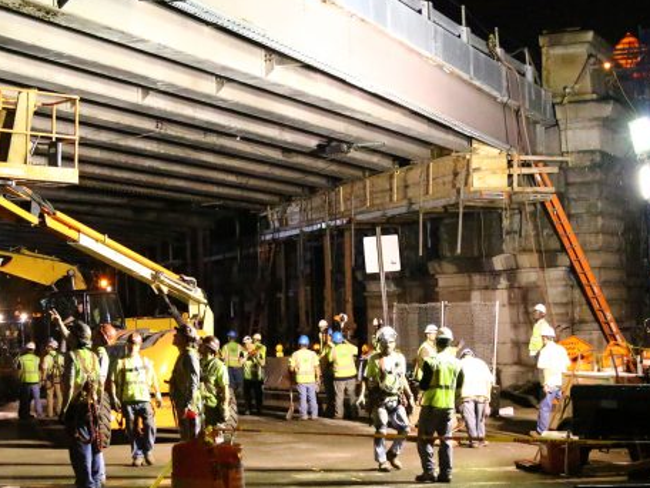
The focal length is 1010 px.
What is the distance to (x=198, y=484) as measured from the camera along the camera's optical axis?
750 cm

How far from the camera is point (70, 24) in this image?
14.0 m

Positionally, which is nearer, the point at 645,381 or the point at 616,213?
the point at 645,381

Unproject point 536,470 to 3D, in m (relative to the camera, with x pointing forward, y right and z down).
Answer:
(13.66, 2.84, 3.03)

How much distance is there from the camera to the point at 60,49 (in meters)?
15.1

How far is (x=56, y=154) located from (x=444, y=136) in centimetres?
1103

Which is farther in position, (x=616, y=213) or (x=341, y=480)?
(x=616, y=213)

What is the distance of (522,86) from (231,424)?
1245 cm

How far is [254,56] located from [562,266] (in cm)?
1050

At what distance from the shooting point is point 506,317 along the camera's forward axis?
990 inches

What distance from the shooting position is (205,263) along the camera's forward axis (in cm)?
3690

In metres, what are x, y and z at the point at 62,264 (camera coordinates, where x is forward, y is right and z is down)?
(26.82, -7.02, 0.55)

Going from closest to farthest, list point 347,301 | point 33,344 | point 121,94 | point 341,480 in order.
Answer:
1. point 341,480
2. point 121,94
3. point 33,344
4. point 347,301

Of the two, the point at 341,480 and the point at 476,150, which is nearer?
the point at 341,480

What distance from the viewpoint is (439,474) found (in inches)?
500

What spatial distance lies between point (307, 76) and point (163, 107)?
286 centimetres

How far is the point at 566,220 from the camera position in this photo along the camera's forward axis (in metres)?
24.2

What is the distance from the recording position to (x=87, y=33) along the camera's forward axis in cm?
1500

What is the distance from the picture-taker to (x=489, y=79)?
22.8 m

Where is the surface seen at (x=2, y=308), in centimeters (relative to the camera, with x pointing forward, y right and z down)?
(2920, -939, 189)

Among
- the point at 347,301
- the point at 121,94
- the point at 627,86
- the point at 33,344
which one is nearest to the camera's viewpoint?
the point at 121,94

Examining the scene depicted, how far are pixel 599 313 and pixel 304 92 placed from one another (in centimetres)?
930

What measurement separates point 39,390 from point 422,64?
35.9ft
